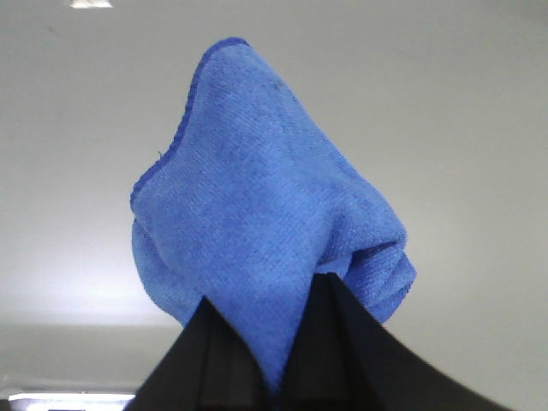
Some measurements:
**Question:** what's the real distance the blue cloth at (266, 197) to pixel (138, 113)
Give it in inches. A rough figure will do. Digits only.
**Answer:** 44

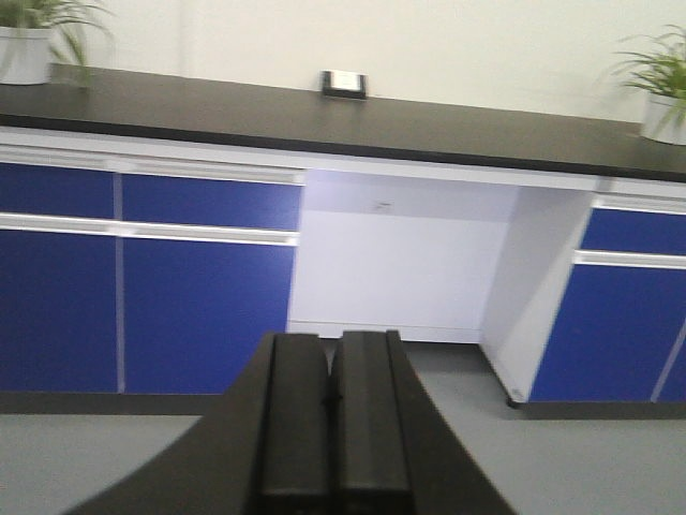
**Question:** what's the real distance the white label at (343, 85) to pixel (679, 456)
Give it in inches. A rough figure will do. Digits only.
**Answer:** 58

